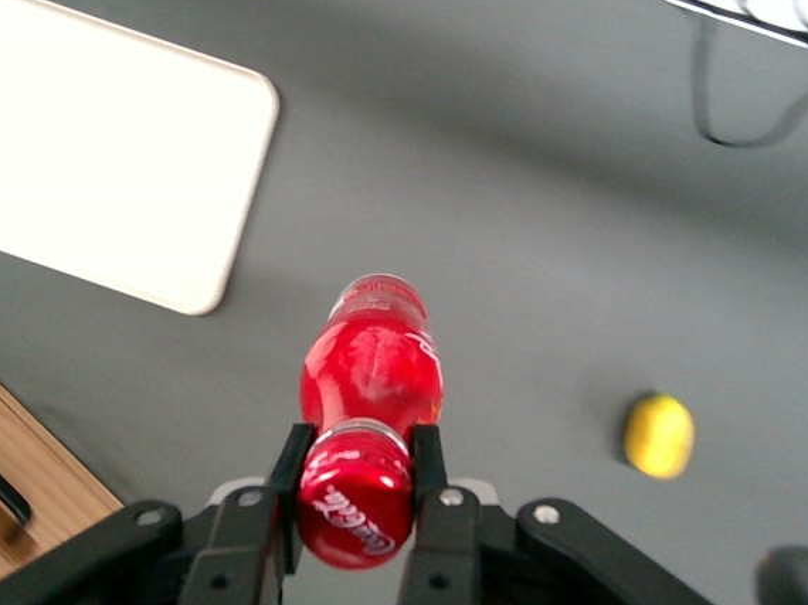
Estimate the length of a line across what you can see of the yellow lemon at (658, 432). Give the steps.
Real span: about 8.6 cm
Edges: (645, 474), (671, 396)
Apparent span = sqrt((671 - 645)^2 + (474 - 396)^2) = 82 px
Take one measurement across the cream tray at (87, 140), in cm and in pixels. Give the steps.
Real span: about 27.2 cm
Edges: (34, 263), (115, 24)
Apparent span = sqrt((115 - 34)^2 + (263 - 24)^2) = 252 px
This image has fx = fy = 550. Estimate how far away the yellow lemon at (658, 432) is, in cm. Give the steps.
Distance from the camera = focal length * real span / apparent span = 550 * 8.6 / 82 = 57.7 cm
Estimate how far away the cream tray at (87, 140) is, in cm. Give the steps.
Distance from the camera = focal length * real span / apparent span = 550 * 27.2 / 252 = 59.4 cm
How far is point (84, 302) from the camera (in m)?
0.60
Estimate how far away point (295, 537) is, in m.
0.13
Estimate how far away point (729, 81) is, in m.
0.56
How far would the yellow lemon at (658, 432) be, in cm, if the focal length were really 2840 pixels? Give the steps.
Distance from the camera = focal length * real span / apparent span = 2840 * 8.6 / 82 = 297.9 cm
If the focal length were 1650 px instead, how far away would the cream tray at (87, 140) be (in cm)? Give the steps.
Distance from the camera = focal length * real span / apparent span = 1650 * 27.2 / 252 = 178.1 cm
